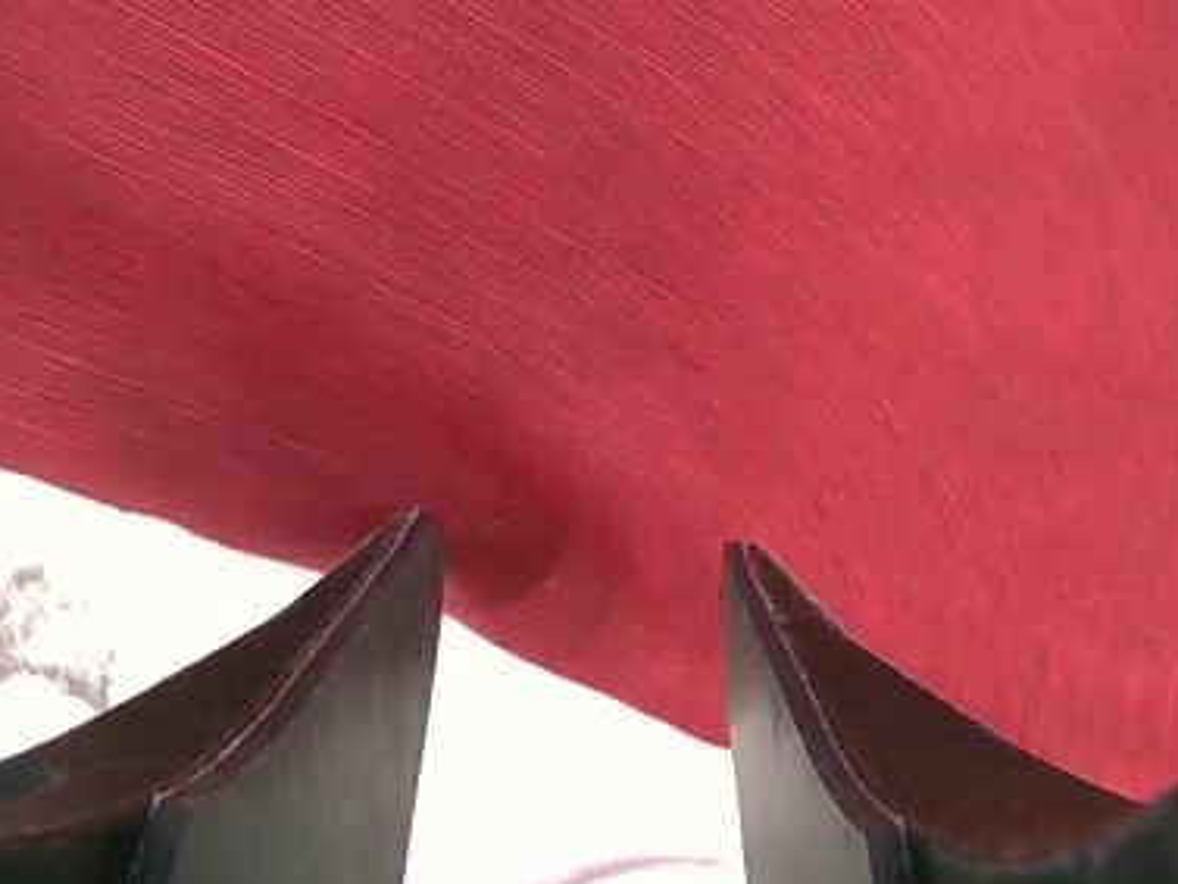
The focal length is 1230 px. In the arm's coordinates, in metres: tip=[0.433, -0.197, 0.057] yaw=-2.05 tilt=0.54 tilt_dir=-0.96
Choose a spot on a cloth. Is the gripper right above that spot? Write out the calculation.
Cloth: pixel (976, 132)
Going straight down, the gripper lands at: (533, 482)
Error right in the picture ≈ 0.071 m
Error up in the picture ≈ 0.044 m
Picture right, in the arm's axes = (cos(yaw), sin(yaw)) = (cos(-2.05), sin(-2.05)) = (-0.461, -0.887)
Picture up, in the arm's axes = (-sin(yaw), cos(yaw)) = (0.887, -0.461)
Move = error right · picture right + error up · picture up = 0.071 · (-0.461, -0.887) + 0.044 · (0.887, -0.461) = (0.006, -0.083) m
New position = tip + move = (0.433, -0.197) + (0.006, -0.083) = (0.439, -0.280) m
Length of the move = √(0.006² + (-0.083)²) = 0.083 m
Lined up (within 0.02 m)? 0.083 ≥ 0.02, so no
